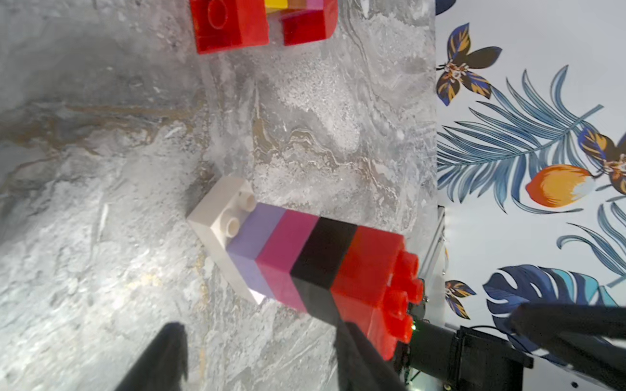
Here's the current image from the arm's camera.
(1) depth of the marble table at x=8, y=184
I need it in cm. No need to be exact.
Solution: around 9 cm
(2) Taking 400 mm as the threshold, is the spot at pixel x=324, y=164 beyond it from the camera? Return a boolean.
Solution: false
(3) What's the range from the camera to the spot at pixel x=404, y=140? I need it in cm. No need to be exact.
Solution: around 46 cm
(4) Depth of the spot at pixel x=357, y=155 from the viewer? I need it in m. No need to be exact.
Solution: around 0.33 m
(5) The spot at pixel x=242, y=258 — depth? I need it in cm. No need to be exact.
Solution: around 15 cm
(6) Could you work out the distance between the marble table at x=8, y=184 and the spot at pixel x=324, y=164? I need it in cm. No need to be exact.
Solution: around 21 cm
